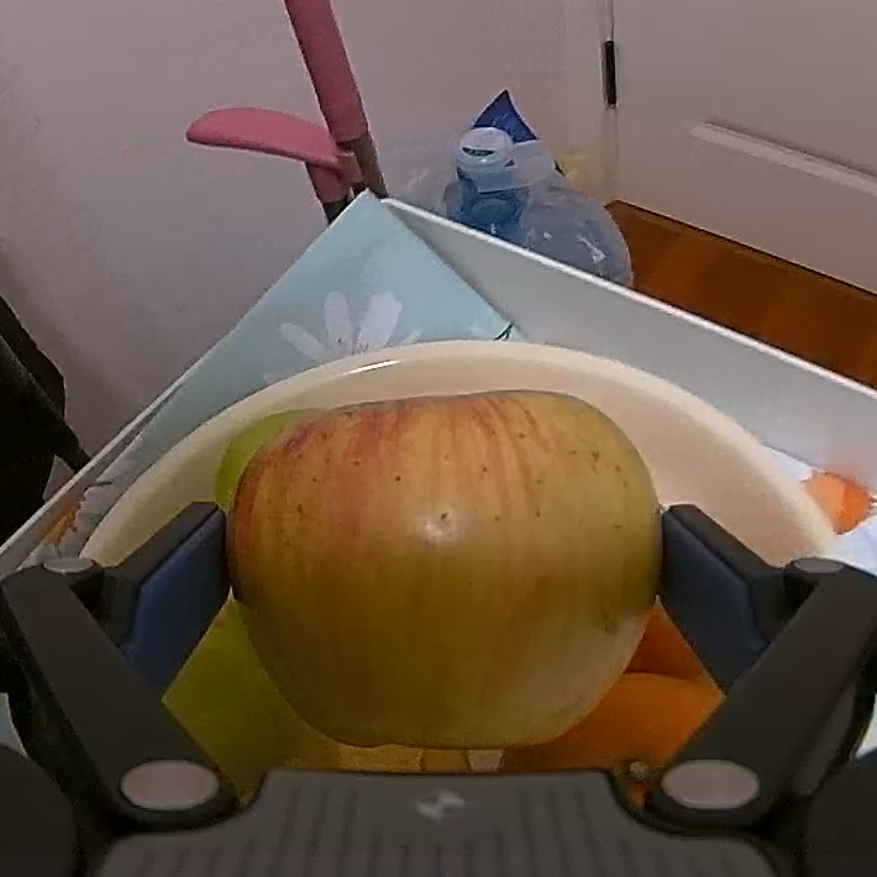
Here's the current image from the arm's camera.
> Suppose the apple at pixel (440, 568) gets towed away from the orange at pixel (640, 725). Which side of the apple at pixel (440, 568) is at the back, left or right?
right
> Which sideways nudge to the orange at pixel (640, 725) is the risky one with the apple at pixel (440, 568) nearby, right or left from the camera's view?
left
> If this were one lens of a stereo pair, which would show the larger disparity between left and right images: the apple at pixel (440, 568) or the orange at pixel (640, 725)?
the apple
